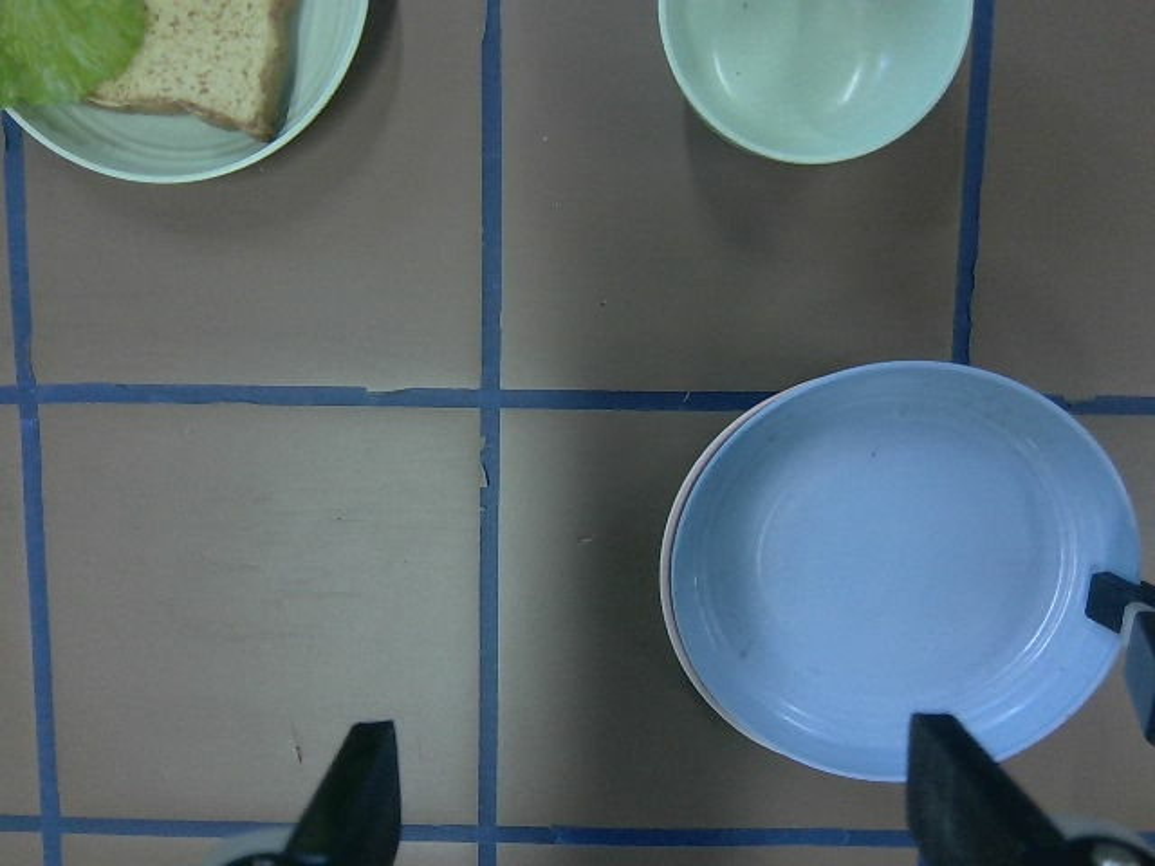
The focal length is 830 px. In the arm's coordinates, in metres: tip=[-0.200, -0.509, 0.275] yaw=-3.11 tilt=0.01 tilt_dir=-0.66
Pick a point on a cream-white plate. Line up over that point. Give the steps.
Cream-white plate: at (147, 148)
Where the gripper would land: (611, 491)
Gap right in the picture: about -0.229 m
Gap up in the picture: about 0.176 m
Picture right, in the arm's axes = (cos(yaw), sin(yaw)) = (cos(-3.11), sin(-3.11)) = (-1.000, -0.032)
Picture up, in the arm's axes = (-sin(yaw), cos(yaw)) = (0.032, -1.000)
Move = gap right * picture right + gap up * picture up = -0.229 * (-1.000, -0.032) + 0.176 * (0.032, -1.000) = (0.235, -0.169) m
Target = tip + move = (-0.200, -0.509) + (0.235, -0.169) = (0.035, -0.678) m
Length of the move = sqrt(0.235^2 + (-0.169)^2) = 0.289 m
Lined up before moving (within 0.02 m)? 0.289 >= 0.02, so no
